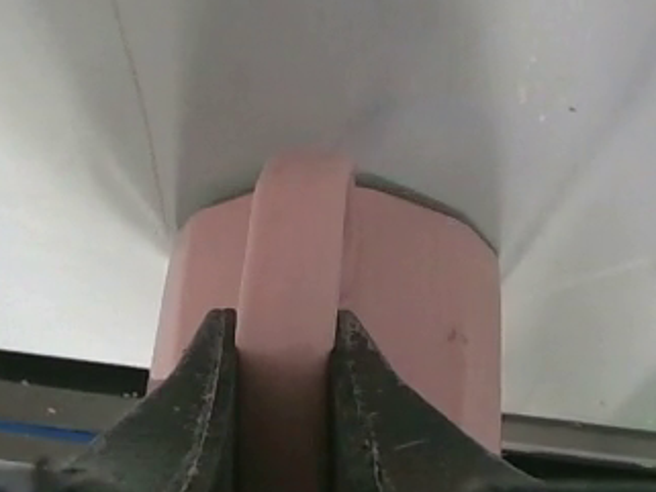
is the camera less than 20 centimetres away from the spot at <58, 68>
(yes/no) Yes
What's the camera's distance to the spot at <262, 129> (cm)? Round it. Approximately 16 centimetres
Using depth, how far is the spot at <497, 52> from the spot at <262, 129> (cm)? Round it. Approximately 5 centimetres
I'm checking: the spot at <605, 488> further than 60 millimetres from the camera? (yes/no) No
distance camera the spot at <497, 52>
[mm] Approximately 136 millimetres
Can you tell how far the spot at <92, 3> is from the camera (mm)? Approximately 137 millimetres
